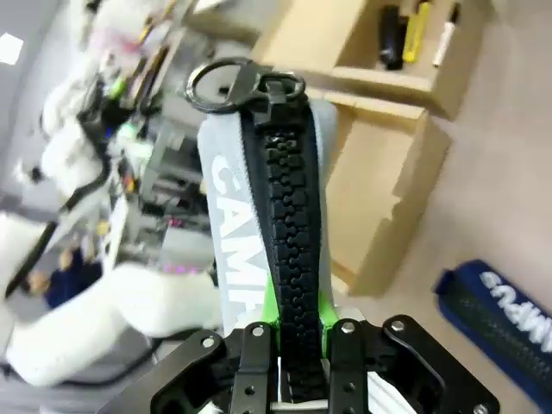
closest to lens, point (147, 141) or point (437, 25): Point (437, 25).
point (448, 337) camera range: 12.9 inches.
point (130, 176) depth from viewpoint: 75.8 inches.
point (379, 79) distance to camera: 14.8 inches.
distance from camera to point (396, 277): 15.8 inches.
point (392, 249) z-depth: 14.8 inches.
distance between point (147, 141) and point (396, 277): 78.6 inches.
